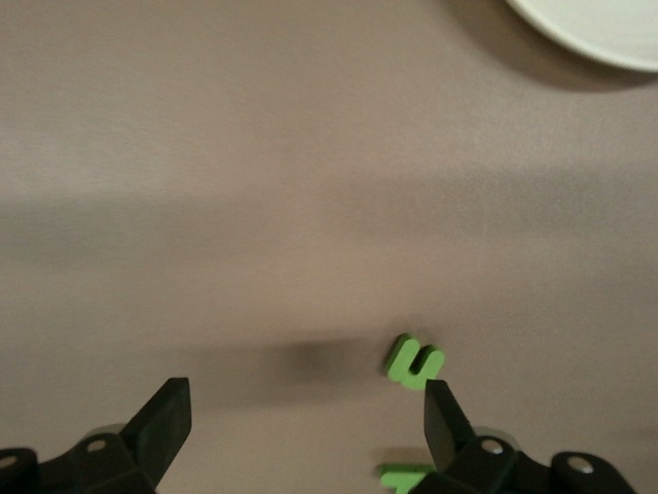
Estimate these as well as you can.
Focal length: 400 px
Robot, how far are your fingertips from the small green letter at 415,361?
About 2.6 in straight-line.
